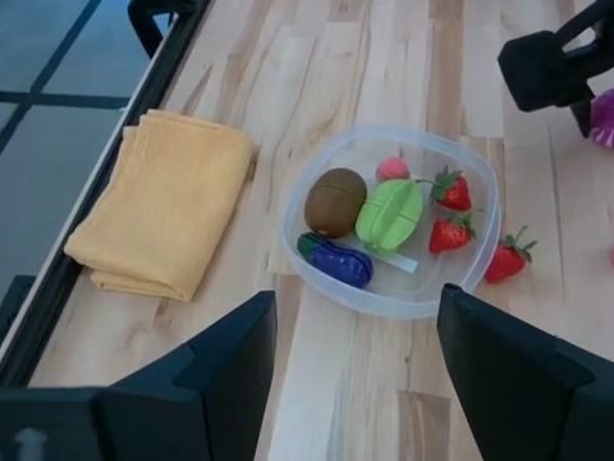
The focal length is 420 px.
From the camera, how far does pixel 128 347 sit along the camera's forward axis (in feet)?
1.215

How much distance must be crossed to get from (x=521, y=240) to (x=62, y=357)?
0.427 meters

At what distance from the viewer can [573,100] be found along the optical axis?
337 mm

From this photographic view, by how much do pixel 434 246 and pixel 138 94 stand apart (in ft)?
1.295

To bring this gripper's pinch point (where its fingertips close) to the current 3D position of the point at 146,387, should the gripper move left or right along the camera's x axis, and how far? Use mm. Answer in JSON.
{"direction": "left", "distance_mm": 35}

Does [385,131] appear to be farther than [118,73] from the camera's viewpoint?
No

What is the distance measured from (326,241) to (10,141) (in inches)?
77.20

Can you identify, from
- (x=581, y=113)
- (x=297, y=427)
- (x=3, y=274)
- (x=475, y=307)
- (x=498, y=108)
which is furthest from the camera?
(x=3, y=274)

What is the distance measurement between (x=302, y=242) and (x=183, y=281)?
110 millimetres

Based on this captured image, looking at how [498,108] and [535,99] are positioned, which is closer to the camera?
[535,99]

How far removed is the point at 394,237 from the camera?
34.2 cm

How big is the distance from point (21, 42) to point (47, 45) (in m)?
0.179

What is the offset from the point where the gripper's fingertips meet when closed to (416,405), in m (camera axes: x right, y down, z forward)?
(0.071, 0.114, 0.205)

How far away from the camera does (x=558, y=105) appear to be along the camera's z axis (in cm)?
34.4

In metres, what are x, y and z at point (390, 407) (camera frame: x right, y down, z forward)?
(0.065, 0.137, 0.316)

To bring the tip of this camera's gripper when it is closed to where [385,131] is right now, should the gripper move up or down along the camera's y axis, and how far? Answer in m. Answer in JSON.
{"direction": "up", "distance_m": 0.114}

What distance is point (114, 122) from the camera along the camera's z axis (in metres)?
1.752

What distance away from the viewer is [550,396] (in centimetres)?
6.0

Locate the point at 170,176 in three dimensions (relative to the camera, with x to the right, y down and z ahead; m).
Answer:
(-0.138, -0.055, 0.423)

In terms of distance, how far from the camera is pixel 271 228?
40.9cm

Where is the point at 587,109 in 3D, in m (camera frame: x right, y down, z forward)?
(0.247, -0.107, 0.358)

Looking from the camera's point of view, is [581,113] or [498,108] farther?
[498,108]

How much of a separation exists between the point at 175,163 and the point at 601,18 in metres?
0.389

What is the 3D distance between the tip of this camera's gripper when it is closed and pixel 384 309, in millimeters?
208

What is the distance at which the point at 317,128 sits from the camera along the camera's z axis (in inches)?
18.29

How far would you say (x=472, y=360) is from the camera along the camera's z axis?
8.4cm

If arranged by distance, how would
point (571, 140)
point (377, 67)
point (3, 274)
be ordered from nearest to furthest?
point (571, 140)
point (377, 67)
point (3, 274)
